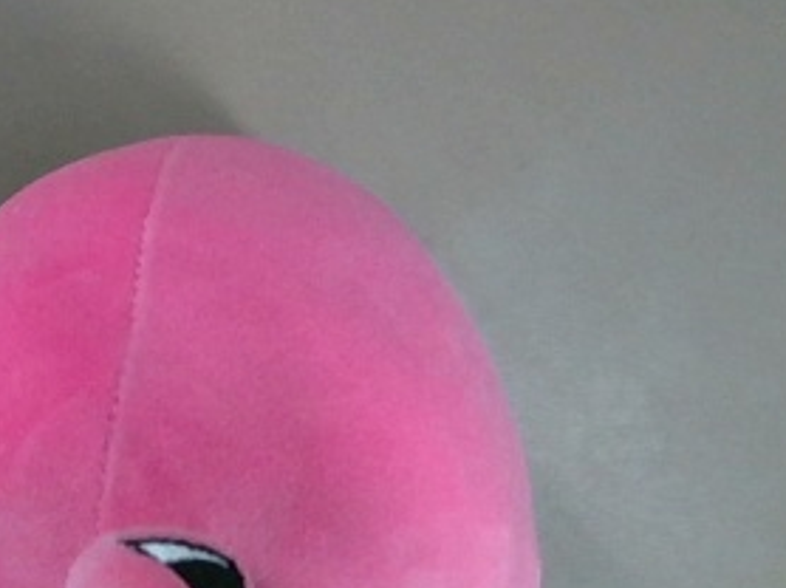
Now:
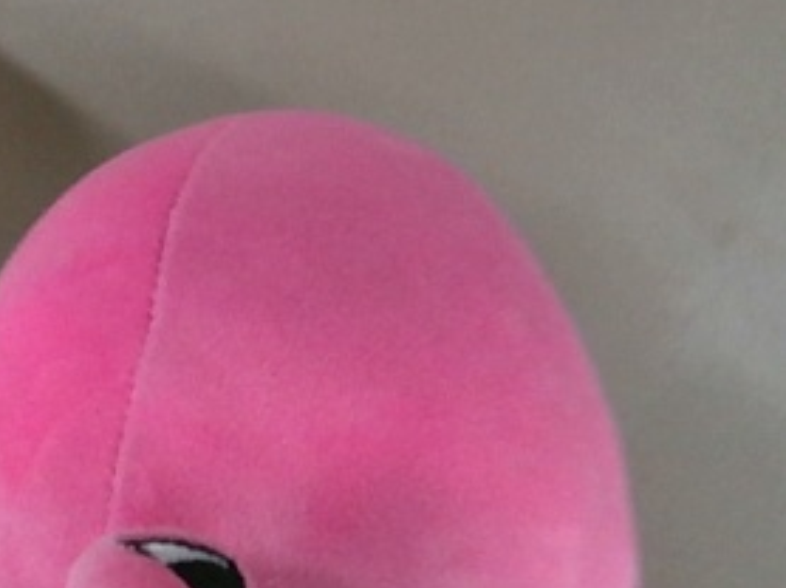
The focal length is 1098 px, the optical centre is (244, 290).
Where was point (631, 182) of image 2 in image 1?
[356, 176]
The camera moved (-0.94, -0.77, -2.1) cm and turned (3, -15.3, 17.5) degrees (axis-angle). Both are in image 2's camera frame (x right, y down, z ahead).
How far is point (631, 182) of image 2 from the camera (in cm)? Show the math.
In image 1: (356, 176)
Lens distortion: small
With the camera's turn undone = (356, 176) rotated by (-3, 15.3, -17.5) degrees = (628, 152)
Disparity in y = 152 − 182 = -30 px
Pixels from centre = 152 − 290 = -138 px
Depth = (focal length × move down − pixels from centre × move ahead) / disparity = (1098 × (-0.77) − (-138) × (-2.1)) / (-30) = (-845.46 − 289.8) / (-30) = -1135.26 / (-30) = 37.8 cm
